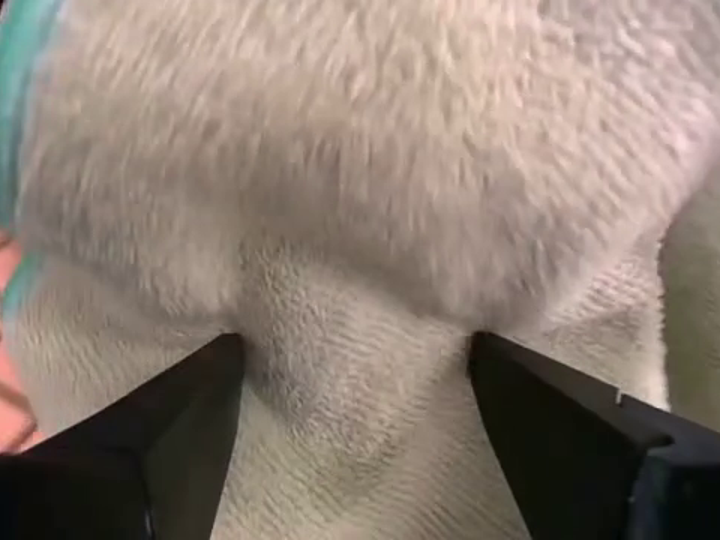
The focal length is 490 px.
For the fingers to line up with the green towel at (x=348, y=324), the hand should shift 0.4 cm to the left.
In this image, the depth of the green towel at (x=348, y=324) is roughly 10.3 cm.
